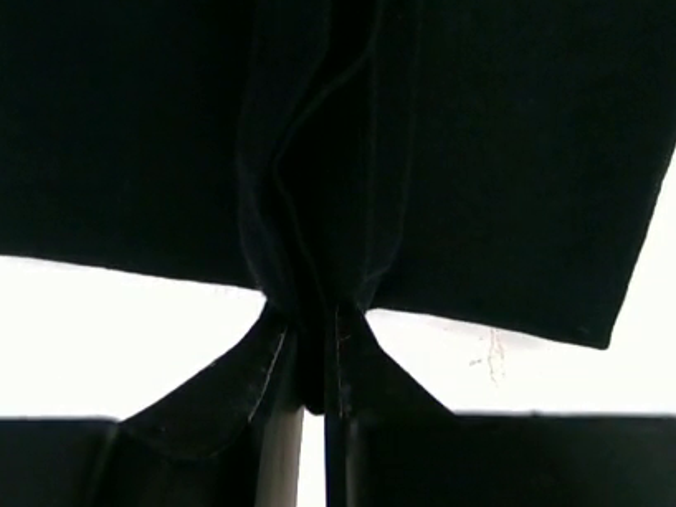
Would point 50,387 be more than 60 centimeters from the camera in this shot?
no
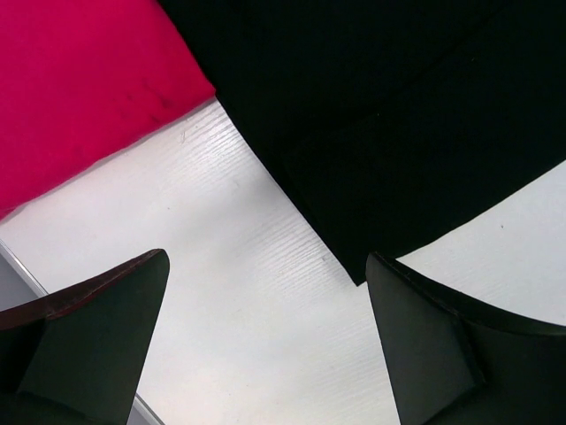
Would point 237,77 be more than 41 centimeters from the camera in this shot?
no
